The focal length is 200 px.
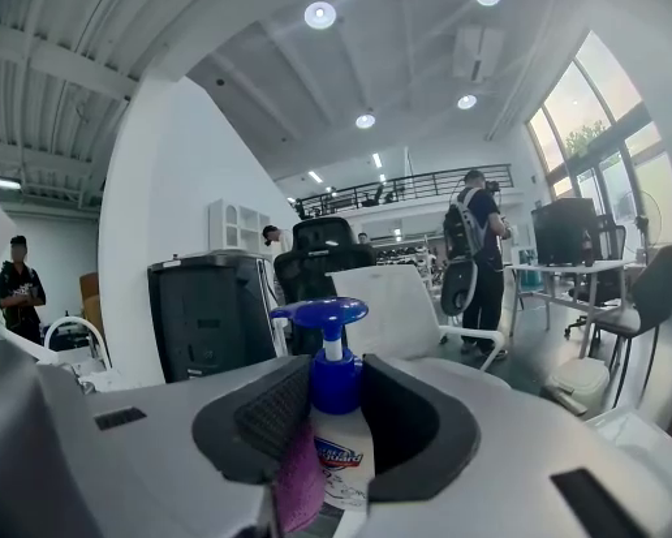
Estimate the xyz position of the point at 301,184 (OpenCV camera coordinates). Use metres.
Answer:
(-1.163, -2.842, 6.223)

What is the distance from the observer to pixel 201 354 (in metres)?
0.82

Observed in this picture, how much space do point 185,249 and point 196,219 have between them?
1.277 feet

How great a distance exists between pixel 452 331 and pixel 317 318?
3.023ft

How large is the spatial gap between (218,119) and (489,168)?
6701 mm

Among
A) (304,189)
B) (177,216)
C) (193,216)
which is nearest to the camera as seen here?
(177,216)

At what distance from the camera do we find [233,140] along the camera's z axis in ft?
8.25

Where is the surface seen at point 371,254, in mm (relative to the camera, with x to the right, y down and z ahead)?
(168, -67, 912)

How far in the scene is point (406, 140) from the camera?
5.01 metres

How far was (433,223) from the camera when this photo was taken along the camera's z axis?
215.70 inches

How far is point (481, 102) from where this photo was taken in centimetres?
356.1

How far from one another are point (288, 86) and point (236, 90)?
131.1 centimetres

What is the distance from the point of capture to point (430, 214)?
5135mm

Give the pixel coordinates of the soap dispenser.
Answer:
(332, 442)

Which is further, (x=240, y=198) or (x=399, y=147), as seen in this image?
(x=399, y=147)

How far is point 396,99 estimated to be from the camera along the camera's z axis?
4.16 metres

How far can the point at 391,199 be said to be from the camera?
5.57 metres

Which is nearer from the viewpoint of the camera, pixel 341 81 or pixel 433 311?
pixel 433 311
